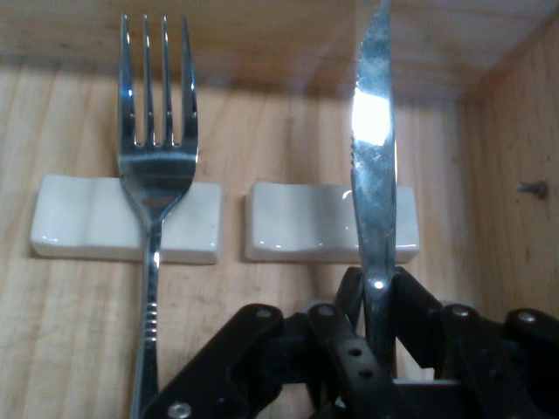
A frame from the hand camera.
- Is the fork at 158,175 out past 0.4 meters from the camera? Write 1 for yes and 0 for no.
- 0
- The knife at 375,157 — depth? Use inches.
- 7.2 inches or so.
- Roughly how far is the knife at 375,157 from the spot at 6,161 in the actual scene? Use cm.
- About 16.3 centimeters apart.
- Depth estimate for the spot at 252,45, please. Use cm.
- Approximately 24.3 centimeters.
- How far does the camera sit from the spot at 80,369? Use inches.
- 8.2 inches or so.
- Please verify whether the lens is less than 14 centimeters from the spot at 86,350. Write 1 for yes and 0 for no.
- 0
